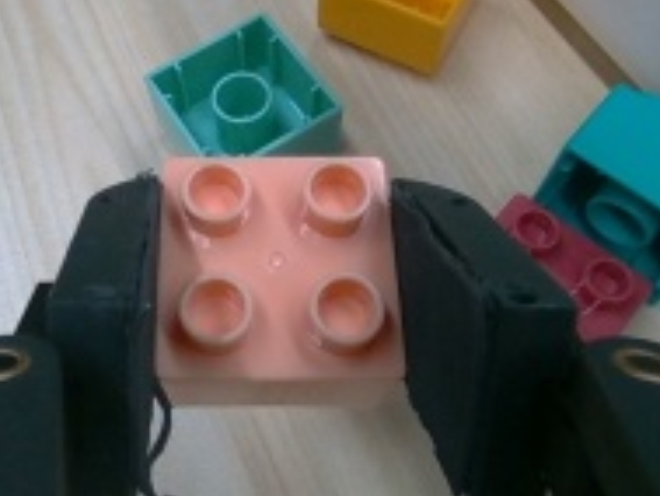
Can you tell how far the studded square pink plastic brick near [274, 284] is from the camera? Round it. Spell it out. ten centimetres
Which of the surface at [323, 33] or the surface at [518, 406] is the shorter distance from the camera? the surface at [518, 406]
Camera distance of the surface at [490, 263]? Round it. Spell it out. eight centimetres
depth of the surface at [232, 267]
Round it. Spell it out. ten centimetres
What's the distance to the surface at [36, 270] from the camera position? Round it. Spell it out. seventeen centimetres
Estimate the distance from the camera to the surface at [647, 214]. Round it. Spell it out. fifteen centimetres
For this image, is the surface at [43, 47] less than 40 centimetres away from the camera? yes
